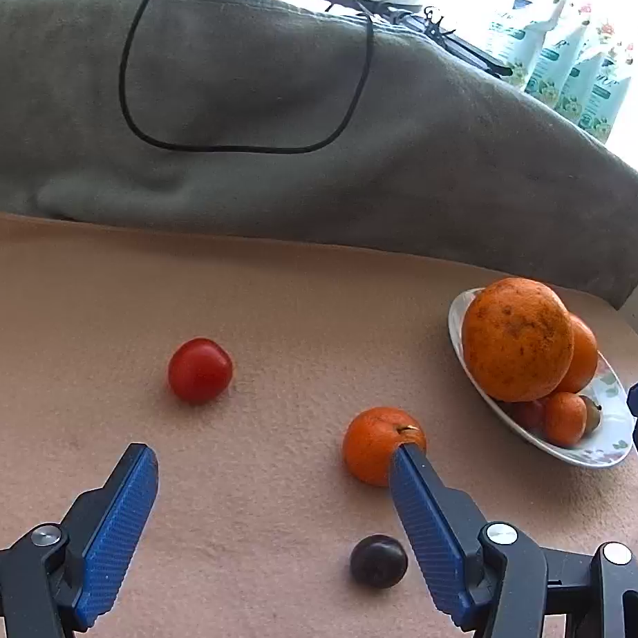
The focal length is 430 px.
If this image had been mistakenly mirrored left-to-right, on which side of the tomato at pixel (200, 370) would the mandarin at pixel (378, 446) appear, right or left?
=> left
Suppose the mandarin at pixel (378, 446) stays put and the tomato at pixel (200, 370) is blown away from it. Would the tomato at pixel (200, 370) drift to the right in the photo?
=> no
